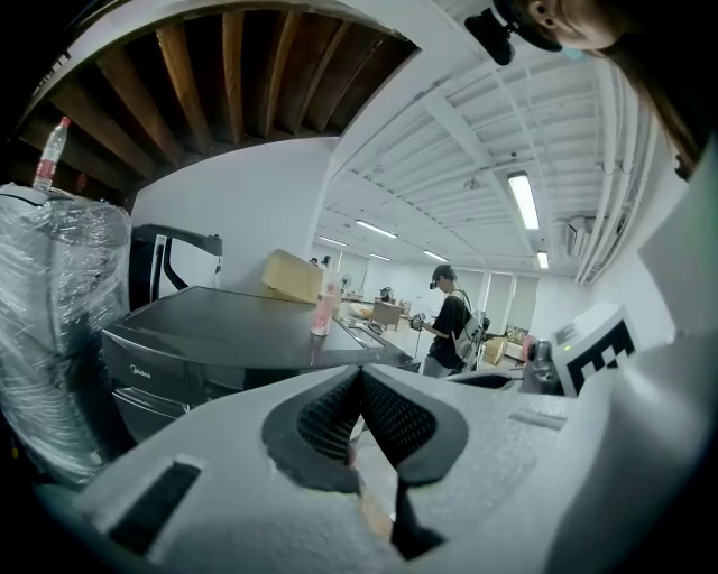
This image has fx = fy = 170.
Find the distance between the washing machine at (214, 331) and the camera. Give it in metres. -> around 0.294 metres
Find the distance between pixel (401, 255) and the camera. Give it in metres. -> around 5.521 metres
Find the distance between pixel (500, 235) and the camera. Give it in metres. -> around 2.928 metres
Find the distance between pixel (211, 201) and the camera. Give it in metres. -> around 1.093 metres
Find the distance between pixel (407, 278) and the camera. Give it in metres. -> around 5.736 metres
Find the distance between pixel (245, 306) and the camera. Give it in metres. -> around 0.517 metres
